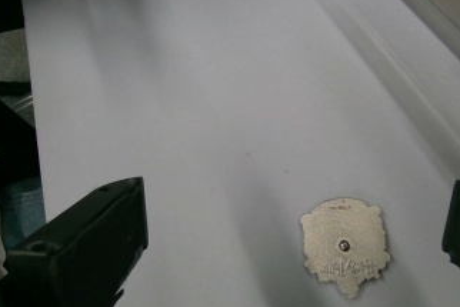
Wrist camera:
1. What would you say the width of the small metal badge is in metres? Leave out the unit.
0.033
2. Could you estimate how far the small metal badge is from the camera in metres? Leave out the unit.
0.134
